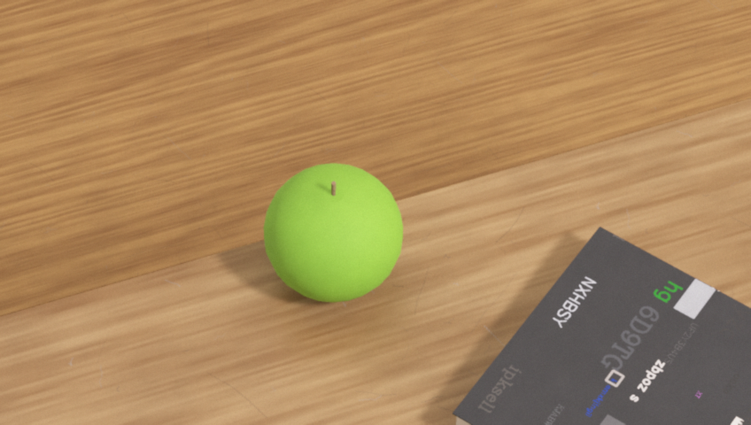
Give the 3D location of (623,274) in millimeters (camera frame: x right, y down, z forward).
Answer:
(140, 35, 1509)

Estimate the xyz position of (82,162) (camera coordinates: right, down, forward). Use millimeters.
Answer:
(-300, -51, 2749)

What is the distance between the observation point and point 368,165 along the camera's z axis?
2753 mm

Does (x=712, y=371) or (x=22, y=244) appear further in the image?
(x=22, y=244)

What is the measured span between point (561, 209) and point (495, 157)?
3.914ft

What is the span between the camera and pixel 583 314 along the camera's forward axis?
58.74 inches

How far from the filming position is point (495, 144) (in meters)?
2.771

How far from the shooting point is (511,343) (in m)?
1.480

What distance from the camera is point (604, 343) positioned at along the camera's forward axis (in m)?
1.481

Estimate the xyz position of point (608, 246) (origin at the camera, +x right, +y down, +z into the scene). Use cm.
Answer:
(13.2, 1.9, 152.0)

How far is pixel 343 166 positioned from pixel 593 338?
170 mm

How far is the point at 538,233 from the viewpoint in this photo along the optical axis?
155.9 cm

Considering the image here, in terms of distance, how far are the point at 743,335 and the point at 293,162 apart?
4.284 feet

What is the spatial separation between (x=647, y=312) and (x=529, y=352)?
73mm

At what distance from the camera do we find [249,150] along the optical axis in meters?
2.762

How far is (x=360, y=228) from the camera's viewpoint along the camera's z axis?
1477 millimetres

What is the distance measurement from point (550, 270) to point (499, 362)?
93 mm

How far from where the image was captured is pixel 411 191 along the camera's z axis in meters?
2.733

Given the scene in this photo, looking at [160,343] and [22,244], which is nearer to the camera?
[160,343]

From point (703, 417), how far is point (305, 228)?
0.240 metres
